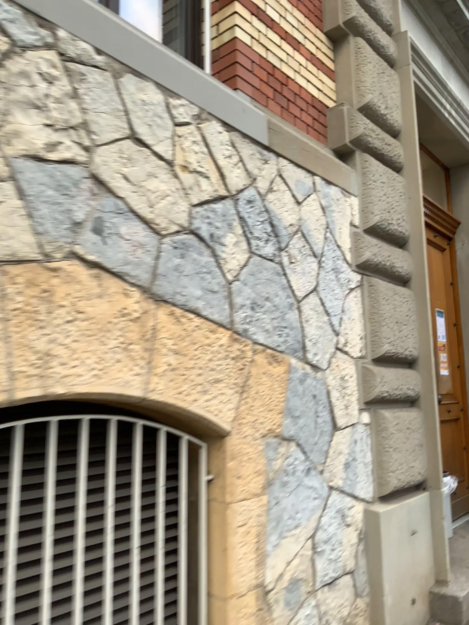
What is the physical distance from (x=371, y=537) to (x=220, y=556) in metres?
1.12

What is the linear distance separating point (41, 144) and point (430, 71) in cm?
349

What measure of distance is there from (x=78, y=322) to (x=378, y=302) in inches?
77.5

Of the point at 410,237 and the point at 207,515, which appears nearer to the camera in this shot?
the point at 207,515

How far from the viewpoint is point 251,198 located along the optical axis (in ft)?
7.81

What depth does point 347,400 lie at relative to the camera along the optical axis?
9.17 ft

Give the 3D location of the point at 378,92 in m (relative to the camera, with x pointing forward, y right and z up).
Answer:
(3.47, 0.97, 1.42)

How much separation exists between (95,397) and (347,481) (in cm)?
155

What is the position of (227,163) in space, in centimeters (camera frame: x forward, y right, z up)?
(227, -3, 62)

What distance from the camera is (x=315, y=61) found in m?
3.22

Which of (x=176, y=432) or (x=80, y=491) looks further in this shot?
(x=176, y=432)

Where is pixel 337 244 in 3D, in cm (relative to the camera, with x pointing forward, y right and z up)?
(293, 59, 35)

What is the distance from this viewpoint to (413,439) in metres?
3.12

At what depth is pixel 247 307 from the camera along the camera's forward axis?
7.38ft

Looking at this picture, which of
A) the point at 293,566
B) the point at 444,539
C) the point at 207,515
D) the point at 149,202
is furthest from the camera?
the point at 444,539

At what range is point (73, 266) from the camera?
1.64 meters

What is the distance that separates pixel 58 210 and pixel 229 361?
0.90 meters

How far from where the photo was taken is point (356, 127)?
127 inches

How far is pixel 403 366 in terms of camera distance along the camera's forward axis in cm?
314

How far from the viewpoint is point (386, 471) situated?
9.48 feet

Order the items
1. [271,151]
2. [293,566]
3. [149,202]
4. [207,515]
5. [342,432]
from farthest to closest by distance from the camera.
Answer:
[342,432] → [271,151] → [293,566] → [207,515] → [149,202]

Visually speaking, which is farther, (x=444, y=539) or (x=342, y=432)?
(x=444, y=539)

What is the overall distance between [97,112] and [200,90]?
609mm
